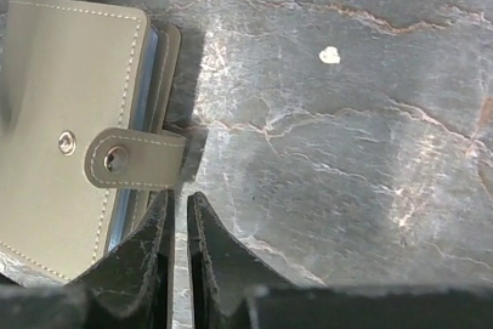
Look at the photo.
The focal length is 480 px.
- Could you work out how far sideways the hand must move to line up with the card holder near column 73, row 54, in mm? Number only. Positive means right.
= -38
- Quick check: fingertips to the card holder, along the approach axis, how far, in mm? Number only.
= 55
